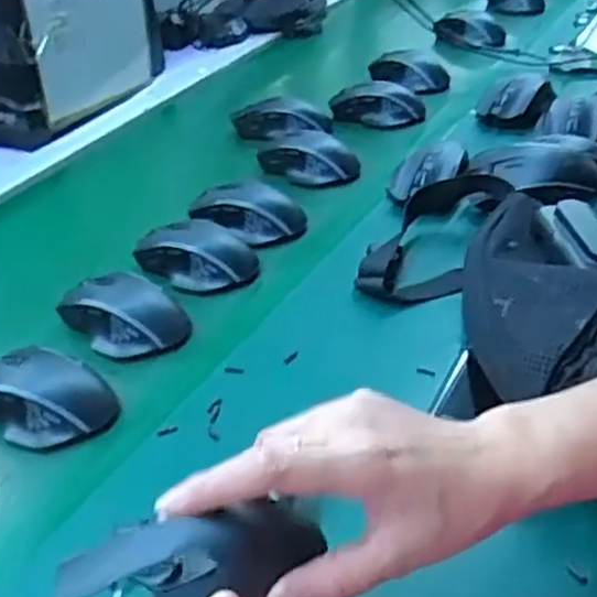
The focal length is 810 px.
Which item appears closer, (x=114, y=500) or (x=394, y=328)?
(x=114, y=500)

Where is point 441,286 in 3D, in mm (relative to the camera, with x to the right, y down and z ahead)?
(114, -9, 645)

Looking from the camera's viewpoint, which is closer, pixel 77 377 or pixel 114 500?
pixel 114 500

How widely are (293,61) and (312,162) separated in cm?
42.4

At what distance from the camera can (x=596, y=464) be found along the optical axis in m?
0.346

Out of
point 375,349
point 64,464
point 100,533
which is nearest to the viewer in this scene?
point 100,533

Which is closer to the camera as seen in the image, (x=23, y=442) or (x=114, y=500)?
(x=114, y=500)

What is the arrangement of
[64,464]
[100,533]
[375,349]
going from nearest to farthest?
[100,533]
[64,464]
[375,349]

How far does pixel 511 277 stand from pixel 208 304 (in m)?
0.251

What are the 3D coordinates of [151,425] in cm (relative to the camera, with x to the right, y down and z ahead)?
(-9.9, 8.6, 55.1)

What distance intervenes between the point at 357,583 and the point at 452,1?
130.9 centimetres

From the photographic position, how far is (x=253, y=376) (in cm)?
58.0

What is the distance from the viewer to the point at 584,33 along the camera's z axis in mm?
1099

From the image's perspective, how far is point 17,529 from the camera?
0.496 metres

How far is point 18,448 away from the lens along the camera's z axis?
21.79 inches

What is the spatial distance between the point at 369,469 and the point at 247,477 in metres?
0.048

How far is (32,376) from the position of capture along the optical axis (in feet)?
1.834

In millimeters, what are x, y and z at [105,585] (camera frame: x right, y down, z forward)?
(-77, 115, 326)

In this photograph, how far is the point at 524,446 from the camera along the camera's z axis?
0.340 m

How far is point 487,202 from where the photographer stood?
717mm

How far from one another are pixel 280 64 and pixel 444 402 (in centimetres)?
76.0

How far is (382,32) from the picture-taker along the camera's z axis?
127.2 centimetres
